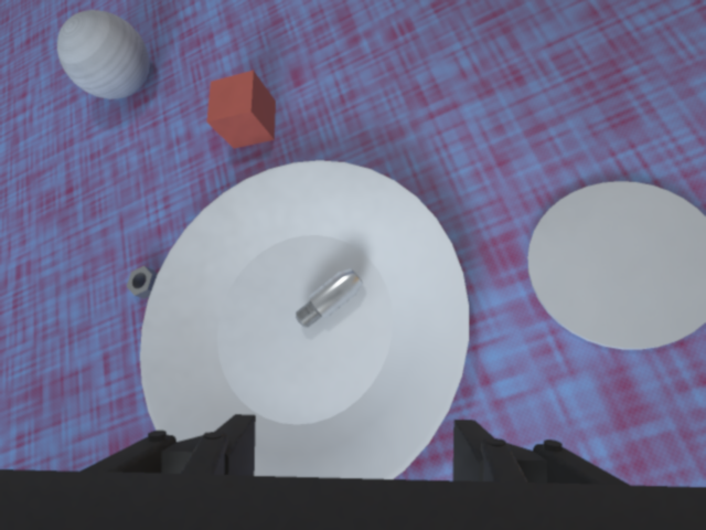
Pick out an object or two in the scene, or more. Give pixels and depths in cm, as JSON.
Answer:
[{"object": "coaster", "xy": [621, 265], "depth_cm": 23.4}, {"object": "plate", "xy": [328, 370], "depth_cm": 26.4}, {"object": "nut", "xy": [139, 279], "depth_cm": 32.7}, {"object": "block", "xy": [242, 109], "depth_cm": 30.6}, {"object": "plug", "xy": [329, 297], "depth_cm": 26.0}, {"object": "ball", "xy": [103, 54], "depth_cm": 34.4}]

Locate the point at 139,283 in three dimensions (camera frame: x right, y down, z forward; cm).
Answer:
(-15.6, 1.3, 32.8)

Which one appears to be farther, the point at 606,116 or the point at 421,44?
the point at 421,44

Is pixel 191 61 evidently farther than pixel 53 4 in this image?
No

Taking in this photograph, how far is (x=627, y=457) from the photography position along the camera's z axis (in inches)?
8.33

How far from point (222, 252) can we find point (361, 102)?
145 mm

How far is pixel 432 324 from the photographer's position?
0.24 m

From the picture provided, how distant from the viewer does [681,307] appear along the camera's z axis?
22.0 centimetres

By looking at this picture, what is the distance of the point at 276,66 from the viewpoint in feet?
1.17

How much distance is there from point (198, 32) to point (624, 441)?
0.43 metres

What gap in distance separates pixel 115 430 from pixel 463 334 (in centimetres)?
24.0

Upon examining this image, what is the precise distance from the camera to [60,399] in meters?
0.32

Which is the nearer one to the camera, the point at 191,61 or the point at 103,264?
the point at 103,264

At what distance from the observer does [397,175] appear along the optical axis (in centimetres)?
29.4

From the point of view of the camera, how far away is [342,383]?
0.26 m

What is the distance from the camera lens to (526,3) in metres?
0.30

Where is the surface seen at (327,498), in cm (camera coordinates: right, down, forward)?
(-0.4, 3.4, 6.4)

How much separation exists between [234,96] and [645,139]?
25.9cm
